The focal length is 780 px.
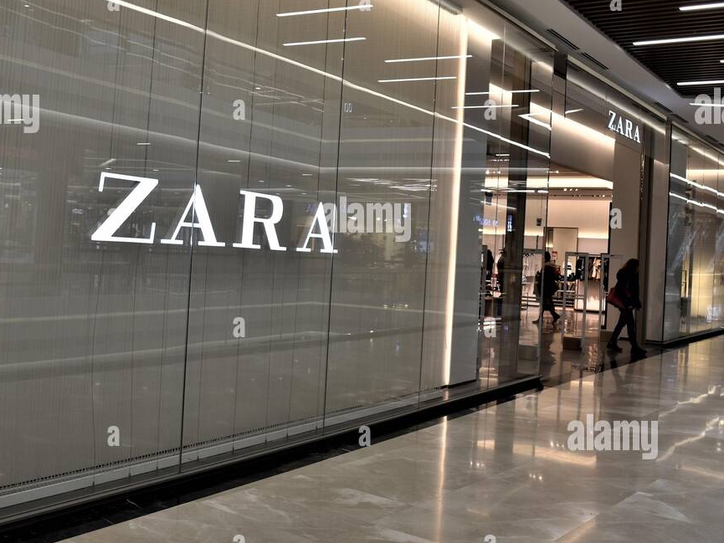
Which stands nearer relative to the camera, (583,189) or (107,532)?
(107,532)

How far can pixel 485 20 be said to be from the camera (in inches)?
354

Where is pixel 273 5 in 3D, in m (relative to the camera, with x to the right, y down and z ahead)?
(-0.69, -2.07, 6.07)

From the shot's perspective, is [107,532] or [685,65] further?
[685,65]

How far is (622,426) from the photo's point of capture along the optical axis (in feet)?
25.9

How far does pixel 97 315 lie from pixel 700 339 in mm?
16593

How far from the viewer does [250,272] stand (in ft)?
19.8

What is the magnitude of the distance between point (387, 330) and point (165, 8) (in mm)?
3762

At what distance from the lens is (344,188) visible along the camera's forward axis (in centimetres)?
694

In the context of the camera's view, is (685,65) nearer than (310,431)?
No

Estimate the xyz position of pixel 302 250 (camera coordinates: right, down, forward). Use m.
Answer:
(-0.50, -0.18, 6.54)

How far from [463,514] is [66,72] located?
3.62 metres

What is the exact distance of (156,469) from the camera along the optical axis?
5276mm

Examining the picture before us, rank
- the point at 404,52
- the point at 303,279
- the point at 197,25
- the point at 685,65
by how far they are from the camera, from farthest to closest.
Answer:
1. the point at 685,65
2. the point at 404,52
3. the point at 303,279
4. the point at 197,25

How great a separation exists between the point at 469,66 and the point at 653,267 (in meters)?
9.04

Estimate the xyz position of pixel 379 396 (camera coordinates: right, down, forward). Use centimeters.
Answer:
(17, 120, 758)

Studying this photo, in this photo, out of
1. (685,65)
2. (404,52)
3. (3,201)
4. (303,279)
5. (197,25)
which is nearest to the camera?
(3,201)

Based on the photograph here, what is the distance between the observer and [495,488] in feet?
18.3

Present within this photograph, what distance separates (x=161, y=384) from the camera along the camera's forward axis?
17.4ft

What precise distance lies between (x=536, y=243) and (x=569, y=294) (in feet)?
52.6

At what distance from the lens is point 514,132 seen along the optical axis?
9916 millimetres

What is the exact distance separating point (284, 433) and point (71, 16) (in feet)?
11.6

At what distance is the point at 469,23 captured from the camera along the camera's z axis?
346 inches
